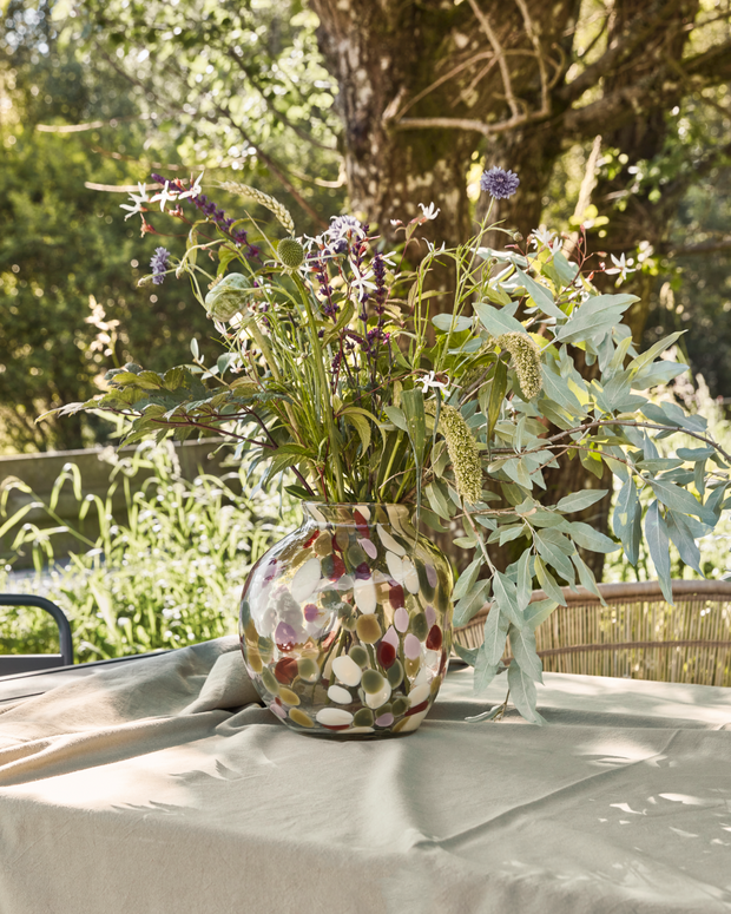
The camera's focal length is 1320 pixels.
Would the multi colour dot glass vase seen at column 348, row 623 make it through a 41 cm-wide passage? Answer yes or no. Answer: yes
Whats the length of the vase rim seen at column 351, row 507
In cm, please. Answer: 9.9
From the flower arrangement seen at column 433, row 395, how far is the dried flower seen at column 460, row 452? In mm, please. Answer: 116
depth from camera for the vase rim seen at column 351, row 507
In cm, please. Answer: 121.9
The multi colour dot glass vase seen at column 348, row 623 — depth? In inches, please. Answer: 46.5
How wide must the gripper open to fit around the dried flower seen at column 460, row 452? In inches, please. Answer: 0.9
